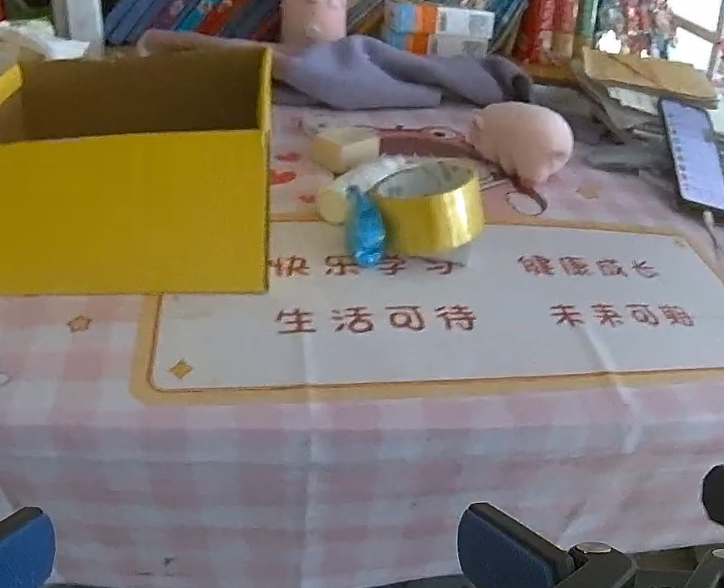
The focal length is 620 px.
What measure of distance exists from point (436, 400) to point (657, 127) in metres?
0.529

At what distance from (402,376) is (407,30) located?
0.586 m

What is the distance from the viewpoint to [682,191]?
61.3 cm

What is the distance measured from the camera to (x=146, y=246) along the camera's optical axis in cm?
37.9

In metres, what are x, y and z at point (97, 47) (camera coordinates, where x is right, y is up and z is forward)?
(-0.332, 0.334, 0.718)

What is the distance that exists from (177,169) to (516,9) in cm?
70.3

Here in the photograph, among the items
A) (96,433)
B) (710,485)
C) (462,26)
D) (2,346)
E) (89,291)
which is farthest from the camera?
(462,26)

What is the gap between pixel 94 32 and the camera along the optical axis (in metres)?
0.705

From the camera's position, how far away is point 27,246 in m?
0.365

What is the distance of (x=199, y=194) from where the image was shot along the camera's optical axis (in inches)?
14.25

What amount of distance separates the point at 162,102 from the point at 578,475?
17.75 inches

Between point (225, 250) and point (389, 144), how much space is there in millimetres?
316

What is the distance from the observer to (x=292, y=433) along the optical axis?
1.068ft

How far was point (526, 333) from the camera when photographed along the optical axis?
414 mm

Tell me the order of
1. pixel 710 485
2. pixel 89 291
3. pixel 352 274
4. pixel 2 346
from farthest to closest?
pixel 352 274 > pixel 89 291 > pixel 2 346 > pixel 710 485

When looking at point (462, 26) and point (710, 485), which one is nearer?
point (710, 485)

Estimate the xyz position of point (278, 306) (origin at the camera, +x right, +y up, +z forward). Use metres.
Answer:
(-0.054, -0.008, 0.405)

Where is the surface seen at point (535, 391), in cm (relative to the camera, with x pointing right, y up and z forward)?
(10.7, -5.7, 36.8)

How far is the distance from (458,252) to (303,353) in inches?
6.78

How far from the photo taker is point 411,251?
0.449m

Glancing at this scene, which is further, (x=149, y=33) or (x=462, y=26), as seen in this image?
(x=462, y=26)

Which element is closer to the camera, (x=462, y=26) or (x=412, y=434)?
(x=412, y=434)

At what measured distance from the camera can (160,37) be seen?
27.25 inches
